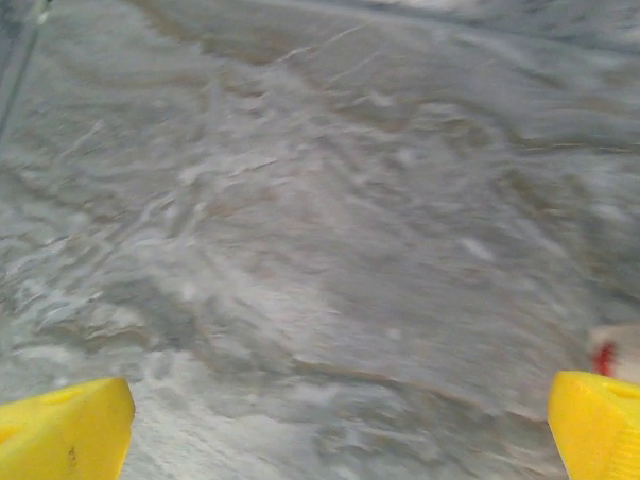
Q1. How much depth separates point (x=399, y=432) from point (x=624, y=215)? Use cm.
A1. Around 7.9 centimeters.

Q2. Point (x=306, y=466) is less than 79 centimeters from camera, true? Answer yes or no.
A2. Yes.

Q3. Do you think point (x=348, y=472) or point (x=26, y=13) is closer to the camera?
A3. Point (x=348, y=472).

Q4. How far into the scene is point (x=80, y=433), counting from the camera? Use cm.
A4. Around 7.7 centimeters.

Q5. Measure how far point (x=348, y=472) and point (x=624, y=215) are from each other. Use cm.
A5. Around 36.7 centimeters.

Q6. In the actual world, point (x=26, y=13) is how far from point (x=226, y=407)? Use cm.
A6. Around 45.8 centimeters.

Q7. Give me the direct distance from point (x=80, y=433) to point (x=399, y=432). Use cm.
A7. Around 30.4 centimeters.

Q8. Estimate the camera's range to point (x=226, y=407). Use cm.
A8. Around 32.9 centimeters.

